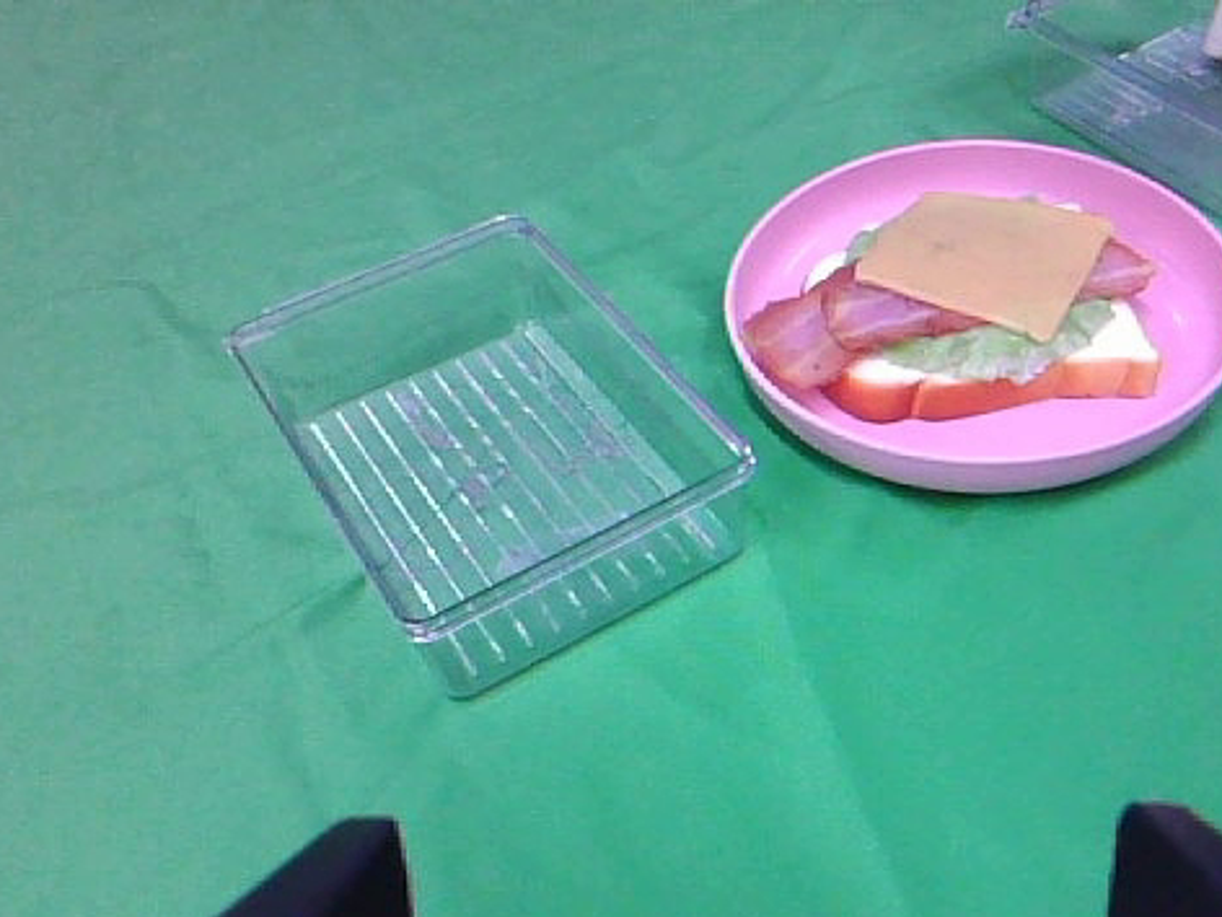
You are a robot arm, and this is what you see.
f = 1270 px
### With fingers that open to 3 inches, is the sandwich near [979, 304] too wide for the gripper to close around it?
Yes.

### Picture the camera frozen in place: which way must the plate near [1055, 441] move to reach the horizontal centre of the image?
Left.

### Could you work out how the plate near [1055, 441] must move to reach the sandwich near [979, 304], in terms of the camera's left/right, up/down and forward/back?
1.1 inches left; 2.2 inches up; 0.3 inches forward.

